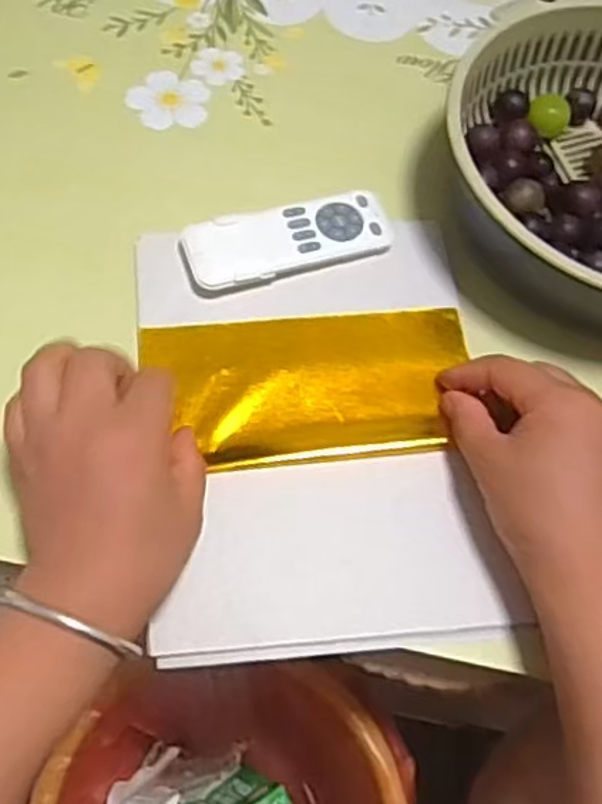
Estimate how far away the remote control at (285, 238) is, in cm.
50.6
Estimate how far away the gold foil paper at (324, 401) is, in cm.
46.8
